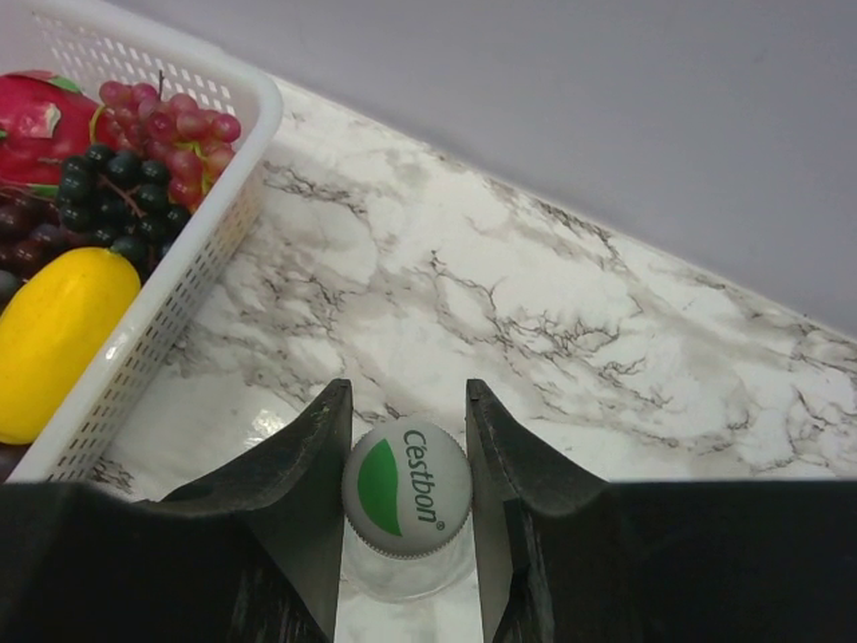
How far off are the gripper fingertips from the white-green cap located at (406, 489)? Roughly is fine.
about 0.04 m
